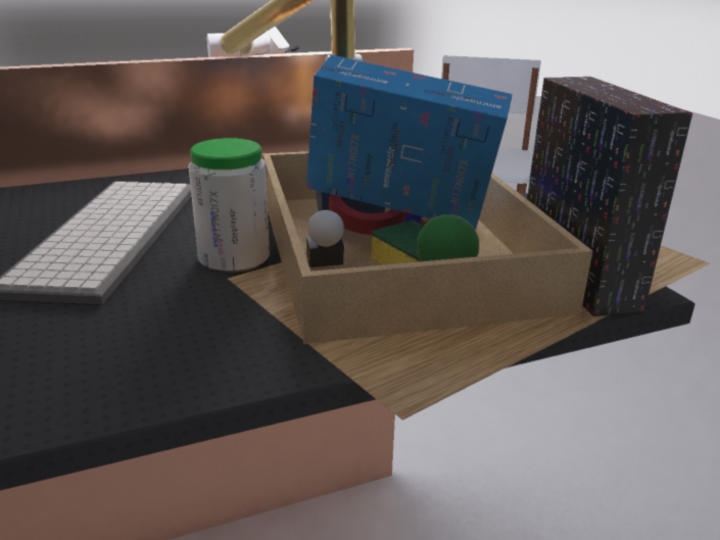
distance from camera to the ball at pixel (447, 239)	67 centimeters
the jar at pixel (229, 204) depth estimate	74 centimeters
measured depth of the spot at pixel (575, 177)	72 centimeters
